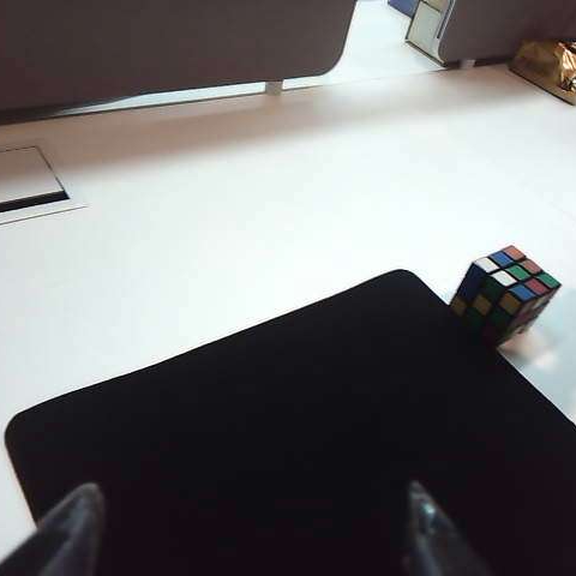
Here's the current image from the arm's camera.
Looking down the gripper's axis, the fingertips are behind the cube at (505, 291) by 32.9 cm.
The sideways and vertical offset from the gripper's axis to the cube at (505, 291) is 17.1 cm right and 13.9 cm down.
